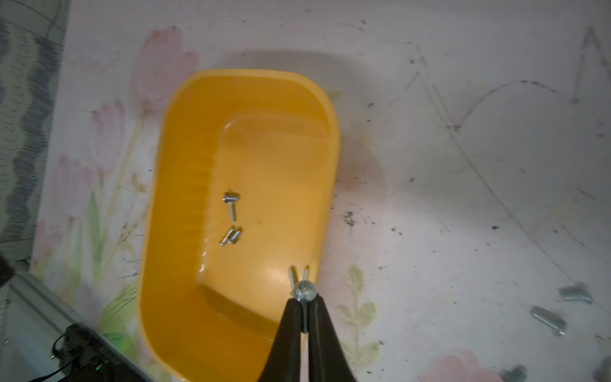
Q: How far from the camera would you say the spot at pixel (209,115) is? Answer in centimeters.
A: around 24 centimeters
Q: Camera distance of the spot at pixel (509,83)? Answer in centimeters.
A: around 17 centimeters
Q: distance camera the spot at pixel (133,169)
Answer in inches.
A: around 13 inches
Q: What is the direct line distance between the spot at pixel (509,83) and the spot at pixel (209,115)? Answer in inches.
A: around 11 inches
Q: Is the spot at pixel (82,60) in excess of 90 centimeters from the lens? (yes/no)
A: no
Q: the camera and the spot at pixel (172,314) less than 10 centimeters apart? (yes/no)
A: no
